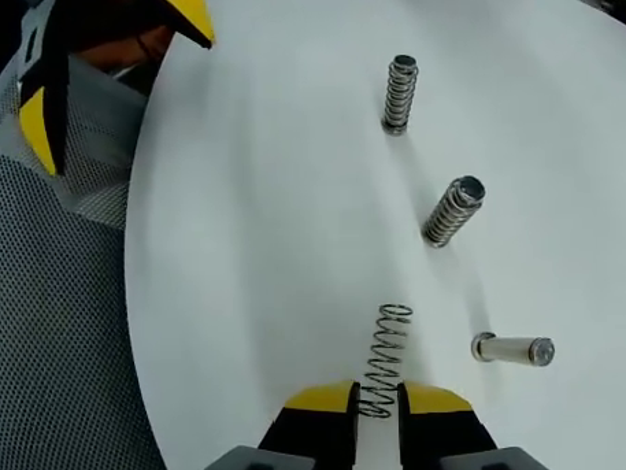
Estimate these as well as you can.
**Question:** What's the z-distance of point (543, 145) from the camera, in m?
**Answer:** 0.162

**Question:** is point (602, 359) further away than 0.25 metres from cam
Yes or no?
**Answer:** no

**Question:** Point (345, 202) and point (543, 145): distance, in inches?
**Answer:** 6.3

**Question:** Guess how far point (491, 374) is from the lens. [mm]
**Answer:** 124

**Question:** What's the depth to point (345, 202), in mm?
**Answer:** 168

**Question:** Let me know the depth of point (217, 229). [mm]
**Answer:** 175

